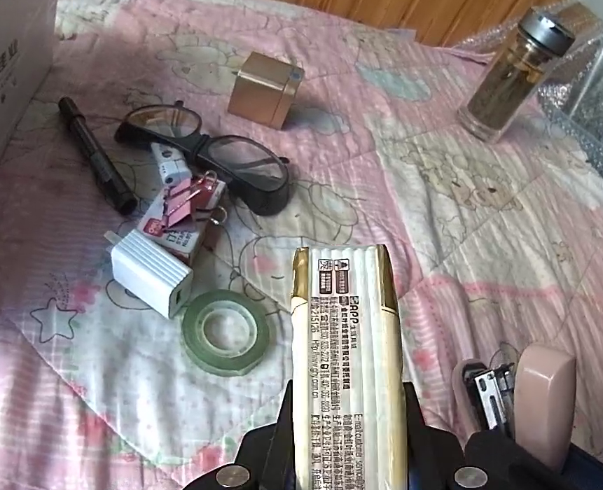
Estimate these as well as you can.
So which is further, the point at column 508, row 357 or the point at column 117, row 33?
The point at column 117, row 33.
I want to know how far the point at column 118, row 452 is from the camera.
17.4 cm.
Depth to the point at column 442, row 26, please.
67.2 cm.
how far away is the point at column 529, row 157 from the camera in this shot
53.1 cm.
What margin of depth does the point at column 441, row 346 have over the point at column 595, row 468?
15.5 cm.
Straight-line distance, the point at column 595, row 468 to the point at column 529, row 157?
50.7 cm.
What's the as-the-crow-flies distance from the point at column 117, row 33 to the point at column 118, row 452?
41.3 cm.
